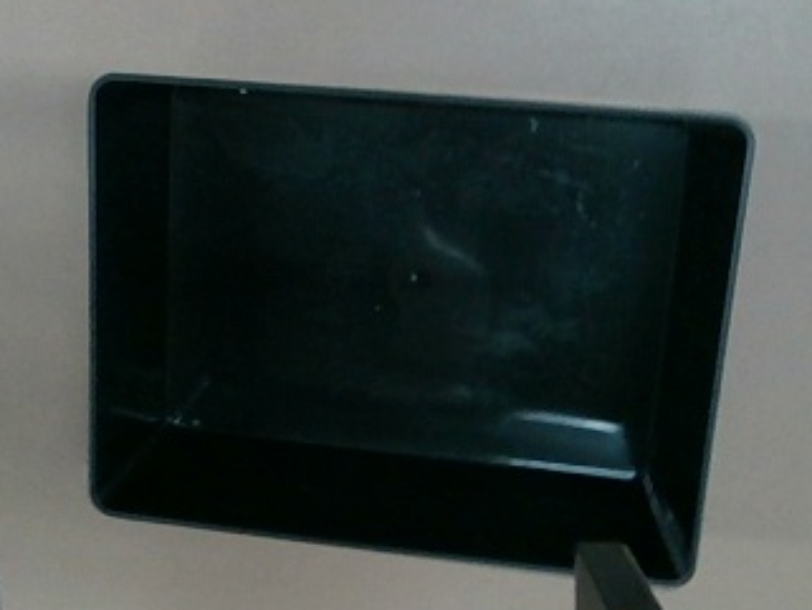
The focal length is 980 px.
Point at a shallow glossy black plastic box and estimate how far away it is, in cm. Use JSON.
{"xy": [423, 325], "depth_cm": 59.7}
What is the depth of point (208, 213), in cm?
60.4
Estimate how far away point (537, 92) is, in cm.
55.9
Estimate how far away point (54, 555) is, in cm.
66.8
